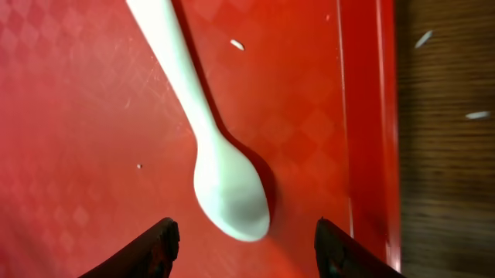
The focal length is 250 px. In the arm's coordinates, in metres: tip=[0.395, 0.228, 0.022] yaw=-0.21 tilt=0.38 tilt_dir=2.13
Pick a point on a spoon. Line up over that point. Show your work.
Spoon: at (213, 167)
Where the gripper would land: (258, 204)
Offset right in the picture: about -0.022 m
Offset up in the picture: about 0.017 m
Picture right, in the arm's axes = (cos(yaw), sin(yaw)) = (cos(-0.21), sin(-0.21)) = (0.978, -0.208)
Picture up, in the arm's axes = (-sin(yaw), cos(yaw)) = (0.208, 0.978)
Move = offset right * picture right + offset up * picture up = -0.022 * (0.978, -0.208) + 0.017 * (0.208, 0.978) = (-0.018, 0.021) m
Goal = tip + move = (0.395, 0.228) + (-0.018, 0.021) = (0.377, 0.249) m
Distance to move = sqrt((-0.018)^2 + 0.021^2) = 0.028 m
Lined up before the move (within 0.02 m)? 0.028 >= 0.02, so no
